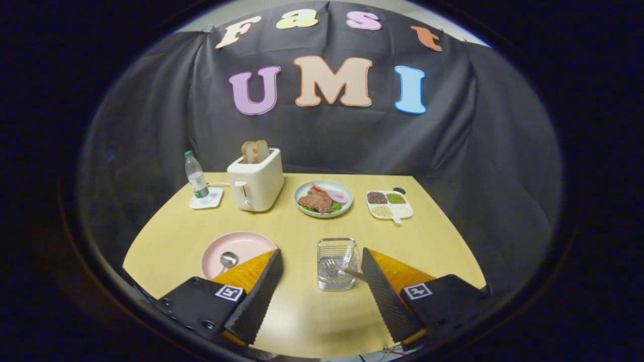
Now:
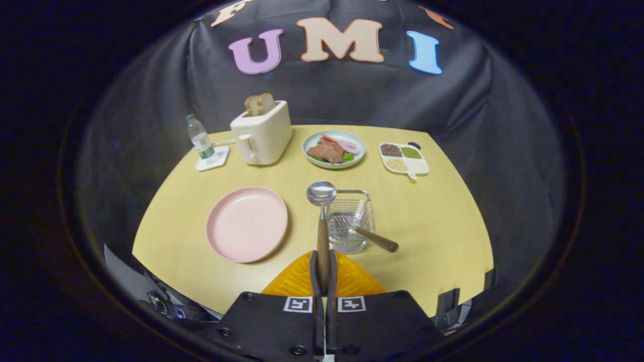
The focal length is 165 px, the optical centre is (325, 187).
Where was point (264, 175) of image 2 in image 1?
[257, 221]
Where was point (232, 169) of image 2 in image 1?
[226, 212]
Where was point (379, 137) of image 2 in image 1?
[366, 185]
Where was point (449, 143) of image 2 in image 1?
[432, 183]
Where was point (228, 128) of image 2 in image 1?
[224, 171]
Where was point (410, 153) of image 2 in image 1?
[395, 199]
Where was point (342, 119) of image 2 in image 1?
[331, 166]
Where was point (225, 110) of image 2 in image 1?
[221, 149]
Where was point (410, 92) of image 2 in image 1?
[395, 137]
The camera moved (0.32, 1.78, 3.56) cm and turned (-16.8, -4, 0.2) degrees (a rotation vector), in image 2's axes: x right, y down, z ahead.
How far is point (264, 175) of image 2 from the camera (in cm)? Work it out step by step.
In image 1: (257, 221)
Lens distortion: too large to triangulate
Estimated depth ≈ 48.1 cm
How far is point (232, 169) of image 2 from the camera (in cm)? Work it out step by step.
In image 1: (226, 212)
Lens distortion: too large to triangulate
Estimated depth ≈ 50.3 cm
